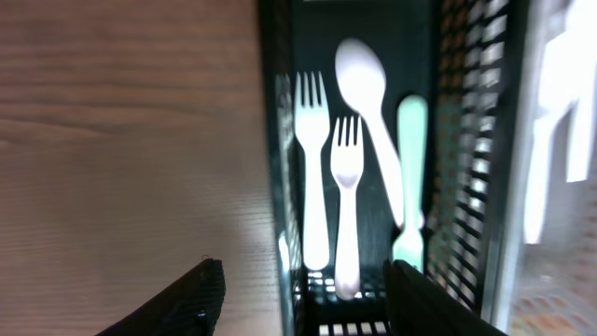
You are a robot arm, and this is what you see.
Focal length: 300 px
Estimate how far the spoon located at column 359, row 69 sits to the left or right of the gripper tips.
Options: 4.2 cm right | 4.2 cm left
4.2 cm right
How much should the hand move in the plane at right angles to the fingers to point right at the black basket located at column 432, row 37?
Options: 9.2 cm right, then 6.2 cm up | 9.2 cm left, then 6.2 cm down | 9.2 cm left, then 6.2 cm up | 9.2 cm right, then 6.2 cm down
9.2 cm right, then 6.2 cm up
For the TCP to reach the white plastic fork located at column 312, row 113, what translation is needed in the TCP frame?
0.9 cm right, then 1.0 cm up, then 14.6 cm forward
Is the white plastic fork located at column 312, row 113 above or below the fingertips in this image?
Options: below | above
above
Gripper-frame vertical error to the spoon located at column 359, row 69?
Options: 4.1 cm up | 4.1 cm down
4.1 cm up
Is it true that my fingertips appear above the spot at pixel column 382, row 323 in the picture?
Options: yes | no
yes
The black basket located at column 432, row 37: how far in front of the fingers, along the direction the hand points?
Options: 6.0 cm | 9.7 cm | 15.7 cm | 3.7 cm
15.7 cm
